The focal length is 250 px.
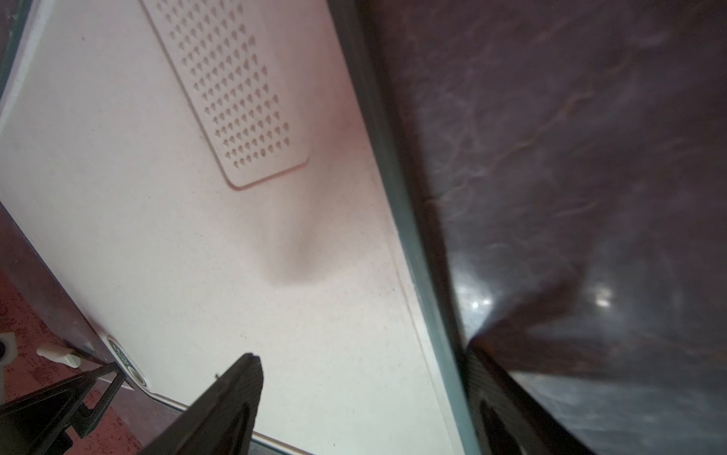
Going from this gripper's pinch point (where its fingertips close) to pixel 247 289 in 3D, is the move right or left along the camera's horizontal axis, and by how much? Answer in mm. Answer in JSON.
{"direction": "left", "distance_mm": 54}

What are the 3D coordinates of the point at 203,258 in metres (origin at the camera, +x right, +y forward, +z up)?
(-0.076, 0.124, -0.016)

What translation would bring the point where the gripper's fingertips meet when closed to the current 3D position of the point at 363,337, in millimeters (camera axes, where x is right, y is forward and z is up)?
(1, 10, 7)

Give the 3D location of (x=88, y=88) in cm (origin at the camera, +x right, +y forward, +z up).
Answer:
(-11.7, 11.0, 5.5)

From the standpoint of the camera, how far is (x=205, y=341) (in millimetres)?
163

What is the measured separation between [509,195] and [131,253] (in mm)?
202

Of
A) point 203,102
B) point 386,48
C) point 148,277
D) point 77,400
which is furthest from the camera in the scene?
point 77,400

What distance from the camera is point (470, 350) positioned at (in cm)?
8.9

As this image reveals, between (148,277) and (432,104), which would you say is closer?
(432,104)

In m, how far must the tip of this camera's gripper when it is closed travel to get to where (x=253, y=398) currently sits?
0.040

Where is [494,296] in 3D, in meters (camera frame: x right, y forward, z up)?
(0.041, 0.078, -0.021)

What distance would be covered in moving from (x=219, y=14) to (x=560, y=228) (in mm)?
107

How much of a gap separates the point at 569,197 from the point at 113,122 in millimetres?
169

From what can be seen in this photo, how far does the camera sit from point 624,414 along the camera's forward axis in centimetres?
7.7

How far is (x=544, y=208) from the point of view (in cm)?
6.3

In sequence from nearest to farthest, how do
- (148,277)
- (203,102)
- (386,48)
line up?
(386,48), (203,102), (148,277)

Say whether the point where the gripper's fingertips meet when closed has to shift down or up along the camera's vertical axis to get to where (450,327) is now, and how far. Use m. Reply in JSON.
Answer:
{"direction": "up", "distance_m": 0.018}

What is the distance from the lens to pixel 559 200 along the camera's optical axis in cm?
6.2

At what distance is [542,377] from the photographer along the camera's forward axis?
8.3cm

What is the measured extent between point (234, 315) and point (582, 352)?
145 millimetres

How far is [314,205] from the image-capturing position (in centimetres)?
8.9

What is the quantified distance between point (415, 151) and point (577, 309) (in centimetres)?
6.1

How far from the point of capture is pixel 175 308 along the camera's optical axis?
16.1 cm

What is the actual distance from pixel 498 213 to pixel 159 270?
0.176m

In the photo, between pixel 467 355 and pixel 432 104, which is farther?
pixel 467 355

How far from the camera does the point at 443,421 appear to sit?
0.104 metres

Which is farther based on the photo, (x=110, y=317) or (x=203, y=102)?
(x=110, y=317)
